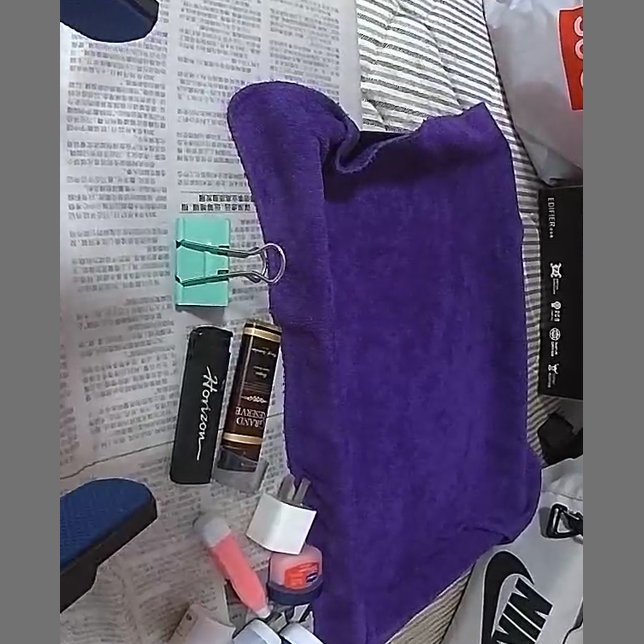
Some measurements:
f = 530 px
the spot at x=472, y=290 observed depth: 40.1 centimetres
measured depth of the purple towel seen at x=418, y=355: 36.4 centimetres
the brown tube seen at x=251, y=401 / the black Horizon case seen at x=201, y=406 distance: 2.8 centimetres
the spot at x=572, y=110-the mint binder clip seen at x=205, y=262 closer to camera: The mint binder clip seen at x=205, y=262
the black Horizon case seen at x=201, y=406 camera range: 24.8 centimetres
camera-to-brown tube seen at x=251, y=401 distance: 26.6 centimetres
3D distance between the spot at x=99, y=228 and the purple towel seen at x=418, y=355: 23.2 centimetres
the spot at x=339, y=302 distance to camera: 31.1 centimetres
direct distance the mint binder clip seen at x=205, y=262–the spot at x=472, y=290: 23.5 centimetres
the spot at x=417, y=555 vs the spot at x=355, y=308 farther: The spot at x=417, y=555
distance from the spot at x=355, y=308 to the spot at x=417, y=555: 21.4 centimetres
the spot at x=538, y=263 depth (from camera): 49.2 centimetres
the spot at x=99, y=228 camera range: 21.5 centimetres
